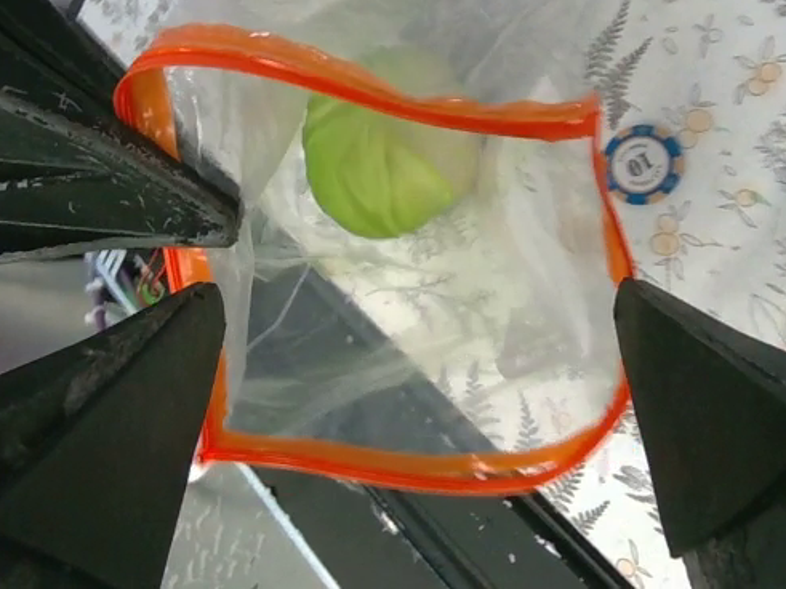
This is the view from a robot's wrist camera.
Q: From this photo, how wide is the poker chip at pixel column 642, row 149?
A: 3.7cm
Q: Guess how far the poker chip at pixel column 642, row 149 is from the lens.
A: 34.2cm
